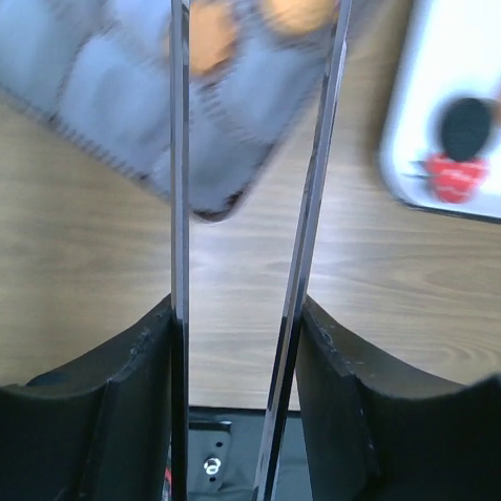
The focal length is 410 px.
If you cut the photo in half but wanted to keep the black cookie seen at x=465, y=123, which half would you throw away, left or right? Left.
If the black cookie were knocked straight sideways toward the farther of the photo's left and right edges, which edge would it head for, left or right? Left.
